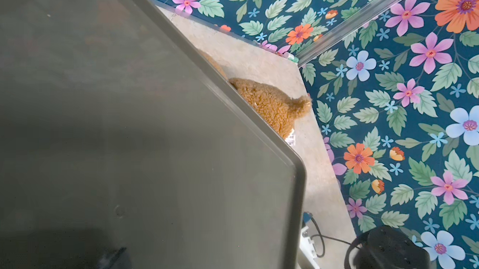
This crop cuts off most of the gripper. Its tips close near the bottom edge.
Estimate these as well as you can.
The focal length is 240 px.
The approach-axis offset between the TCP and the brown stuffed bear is 287 millimeters.
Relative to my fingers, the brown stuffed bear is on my right.
